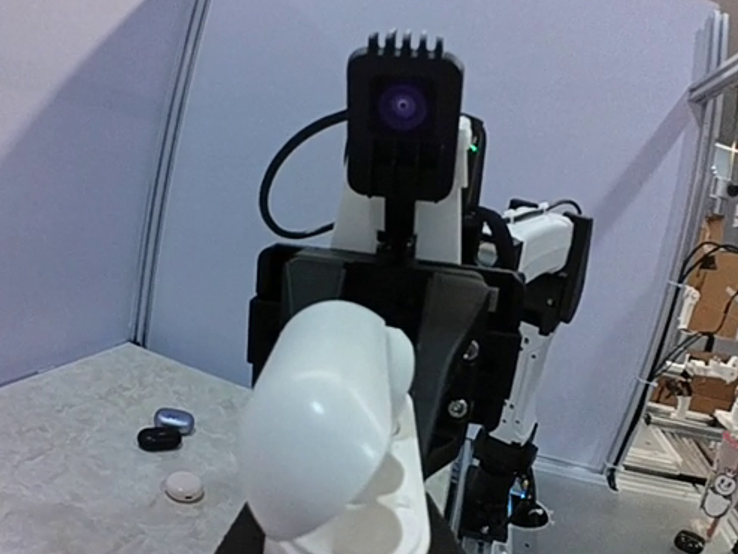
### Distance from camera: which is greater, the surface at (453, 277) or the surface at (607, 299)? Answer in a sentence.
Of the surface at (453, 277) and the surface at (607, 299), the camera is farther from the surface at (607, 299).

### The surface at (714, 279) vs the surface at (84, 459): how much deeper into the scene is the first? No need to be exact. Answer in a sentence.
Seen from the camera, the surface at (714, 279) lies further off than the surface at (84, 459) by about 246 cm.

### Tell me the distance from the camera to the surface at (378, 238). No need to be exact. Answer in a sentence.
The image puts the surface at (378, 238) at a depth of 19 cm.

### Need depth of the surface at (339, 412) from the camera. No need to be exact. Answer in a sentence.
The range from the camera to the surface at (339, 412) is 6 cm.

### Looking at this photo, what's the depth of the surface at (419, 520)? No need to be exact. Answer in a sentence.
Along the camera's viewing axis, the surface at (419, 520) is 7 cm out.

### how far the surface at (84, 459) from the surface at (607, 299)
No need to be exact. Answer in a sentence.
The actual distance between the surface at (84, 459) and the surface at (607, 299) is close to 87 cm.

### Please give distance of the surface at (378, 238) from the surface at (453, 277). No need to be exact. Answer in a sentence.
The surface at (378, 238) and the surface at (453, 277) are 4 cm apart.

